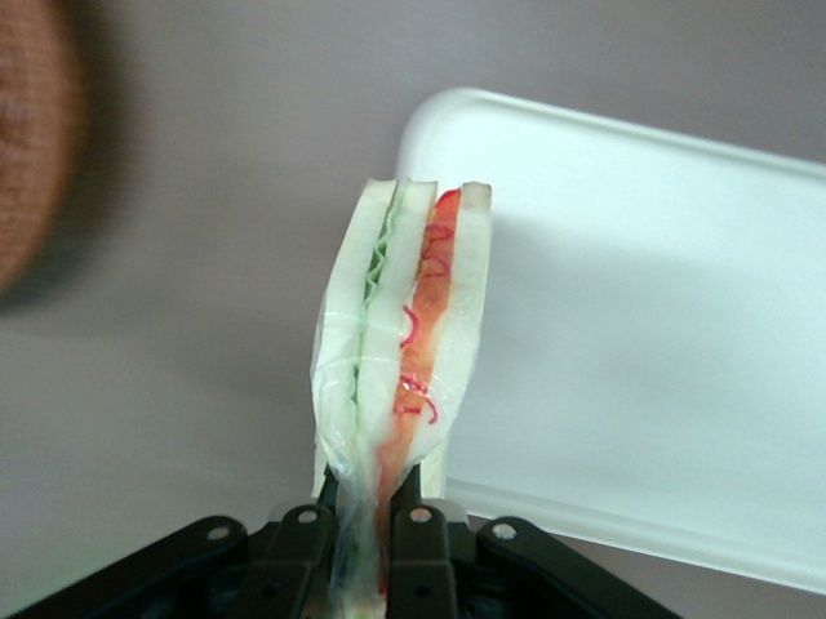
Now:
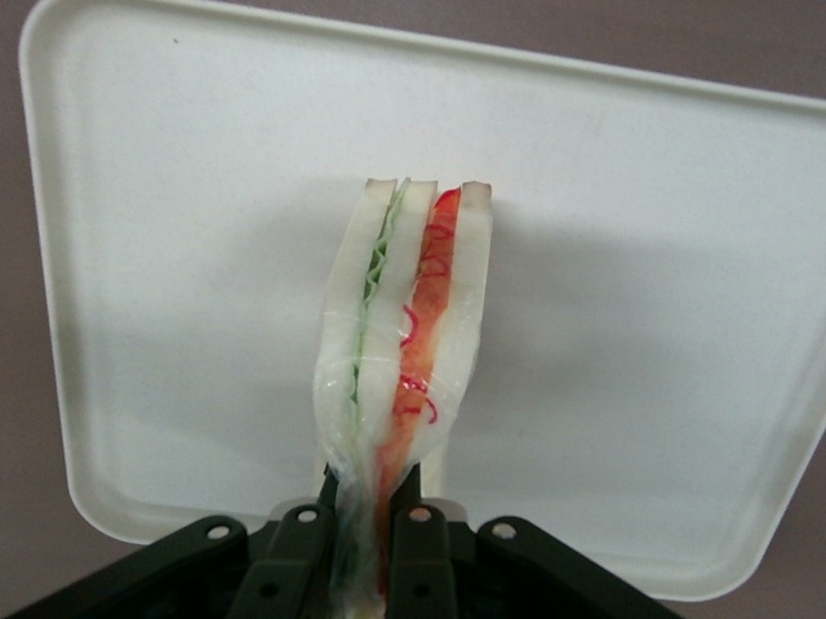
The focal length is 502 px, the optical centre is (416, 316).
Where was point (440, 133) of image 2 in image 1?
[695, 203]
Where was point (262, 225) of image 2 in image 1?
[540, 260]
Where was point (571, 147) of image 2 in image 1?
[798, 220]
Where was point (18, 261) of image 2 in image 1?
hidden
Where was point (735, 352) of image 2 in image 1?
out of view
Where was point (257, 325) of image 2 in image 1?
[516, 335]
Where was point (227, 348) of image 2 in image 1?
[488, 351]
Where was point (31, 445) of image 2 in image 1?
hidden
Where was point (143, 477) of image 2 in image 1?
hidden
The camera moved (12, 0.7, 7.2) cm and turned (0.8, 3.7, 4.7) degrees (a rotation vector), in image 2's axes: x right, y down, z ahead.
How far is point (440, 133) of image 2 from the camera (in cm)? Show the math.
In image 1: (695, 203)
Lens distortion: small
Without the rotation = (695, 203) rotated by (-0.8, -3.7, -4.7) degrees = (644, 193)
Disparity in x = 644 - 440 = 204 px
Pixels from centre = 644 - 416 = 228 px
Depth = (focal length · move right - pixels from centre · move ahead) / disparity = (502 · 12 - 228 · 7.2) / 204 = (6024 - 1641.6) / 204 = 4382.4 / 204 = 21.5 cm
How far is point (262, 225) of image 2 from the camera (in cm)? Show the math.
In image 1: (540, 260)
Lens distortion: small
Without the rotation = (540, 260) rotated by (-0.8, -3.7, -4.7) degrees = (501, 259)
Disparity in x = 501 - 262 = 239 px
Pixels from centre = 501 - 416 = 85 px
Depth = (focal length · move right - pixels from centre · move ahead) / disparity = (502 · 12 - 85 · 7.2) / 239 = (6024 - 612) / 239 = 5412 / 239 = 22.6 cm
